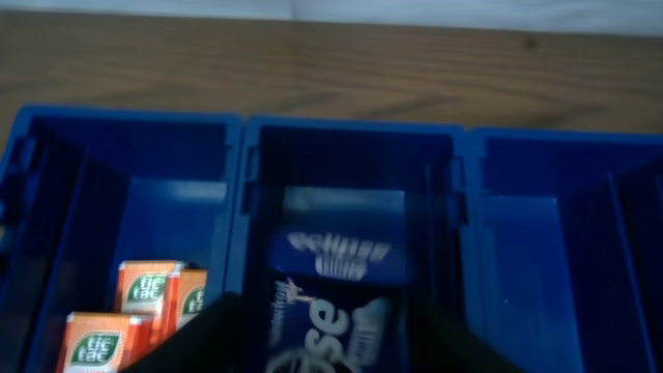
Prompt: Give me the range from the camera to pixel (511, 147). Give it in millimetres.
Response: That's 162 millimetres.

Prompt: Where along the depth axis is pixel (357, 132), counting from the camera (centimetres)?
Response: I'd estimate 15.5 centimetres.

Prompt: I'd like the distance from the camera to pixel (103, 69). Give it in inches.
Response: About 10.0 inches from the camera.

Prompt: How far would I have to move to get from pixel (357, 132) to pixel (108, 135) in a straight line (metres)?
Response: roughly 0.121 metres

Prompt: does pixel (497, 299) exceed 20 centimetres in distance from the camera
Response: no

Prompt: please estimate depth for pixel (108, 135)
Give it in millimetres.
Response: About 164 millimetres from the camera.

